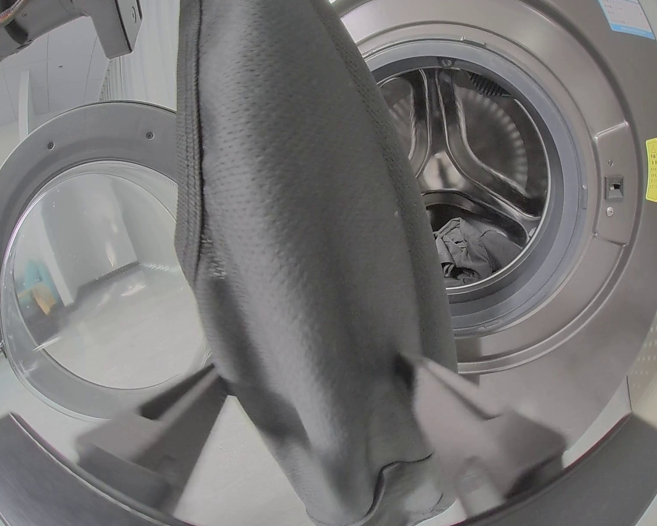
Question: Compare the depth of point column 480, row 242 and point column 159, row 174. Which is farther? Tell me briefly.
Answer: Point column 480, row 242 is the more distant one.

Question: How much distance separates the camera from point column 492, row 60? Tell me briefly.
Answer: The depth is 11.9 centimetres.

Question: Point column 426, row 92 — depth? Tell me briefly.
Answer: Close to 37.1 centimetres.

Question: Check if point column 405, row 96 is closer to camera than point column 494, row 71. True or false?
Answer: false

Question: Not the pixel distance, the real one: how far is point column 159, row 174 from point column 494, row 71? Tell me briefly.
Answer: Estimated: 35.6 centimetres.

